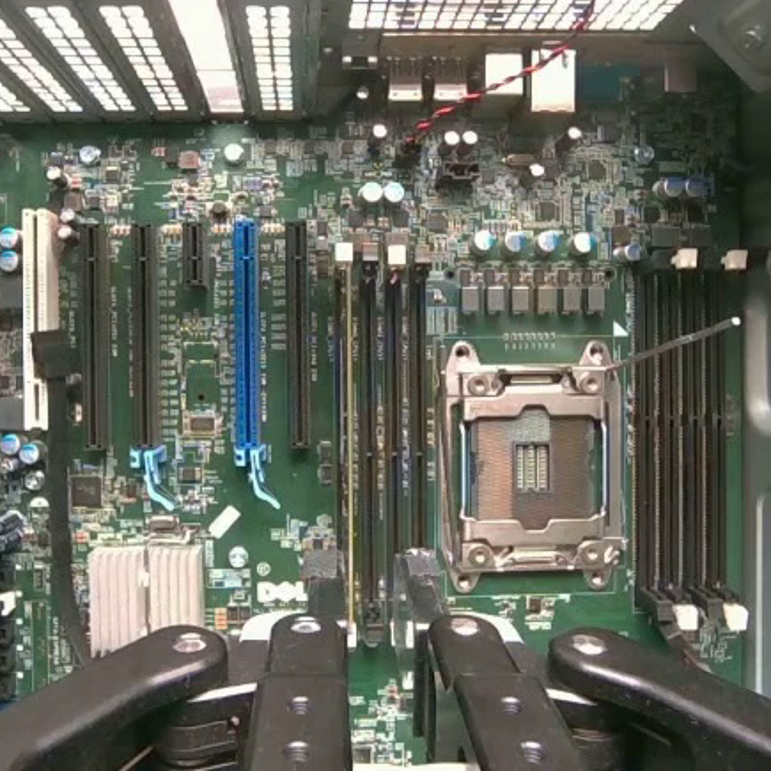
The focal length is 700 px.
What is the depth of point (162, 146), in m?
0.285
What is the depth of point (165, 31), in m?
0.205
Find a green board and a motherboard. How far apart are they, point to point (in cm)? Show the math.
Green board: at (305, 172), depth ≈ 28.7 cm
Motherboard: at (353, 328), depth ≈ 28.5 cm
Gap across the image ≈ 6.7 cm
Depth gap = 28.7 - 28.5 = 0.2 cm
Straight-line distance = √(gap across the image² + depth gap²) = √(6.7² + 0.2²) = 6.7 cm
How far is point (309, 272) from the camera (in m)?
0.286
